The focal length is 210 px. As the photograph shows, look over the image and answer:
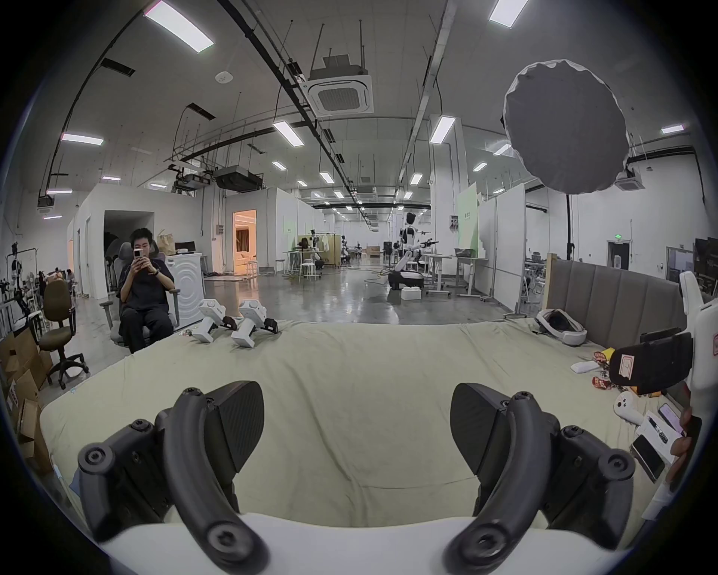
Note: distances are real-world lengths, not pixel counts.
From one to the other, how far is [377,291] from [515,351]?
351.7 centimetres

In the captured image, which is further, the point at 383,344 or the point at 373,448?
the point at 383,344

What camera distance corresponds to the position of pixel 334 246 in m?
6.790

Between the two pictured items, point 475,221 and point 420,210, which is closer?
point 475,221

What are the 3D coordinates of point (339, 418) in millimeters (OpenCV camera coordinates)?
(-43, 281, 405)

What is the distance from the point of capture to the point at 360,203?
7127 millimetres

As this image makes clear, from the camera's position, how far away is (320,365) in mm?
624

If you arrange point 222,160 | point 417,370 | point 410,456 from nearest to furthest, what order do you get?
point 410,456 < point 417,370 < point 222,160

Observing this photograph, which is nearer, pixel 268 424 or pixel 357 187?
pixel 268 424

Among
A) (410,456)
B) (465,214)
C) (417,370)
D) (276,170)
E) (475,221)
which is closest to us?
(410,456)

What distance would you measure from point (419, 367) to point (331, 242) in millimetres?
6531

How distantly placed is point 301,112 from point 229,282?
469.6cm

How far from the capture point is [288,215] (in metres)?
6.976

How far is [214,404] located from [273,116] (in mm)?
5780

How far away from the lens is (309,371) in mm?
588

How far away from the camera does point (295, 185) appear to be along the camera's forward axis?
7051 millimetres

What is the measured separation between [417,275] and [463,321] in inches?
70.00

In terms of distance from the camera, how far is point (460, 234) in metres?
4.125

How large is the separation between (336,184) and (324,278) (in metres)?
3.911

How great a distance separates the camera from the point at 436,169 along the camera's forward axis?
532.1 cm

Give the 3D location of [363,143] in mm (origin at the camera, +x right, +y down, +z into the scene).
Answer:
(140, -4781, 5941)

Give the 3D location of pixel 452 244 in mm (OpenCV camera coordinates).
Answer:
(2599, -1227, 5486)

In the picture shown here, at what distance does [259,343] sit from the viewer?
76.4cm
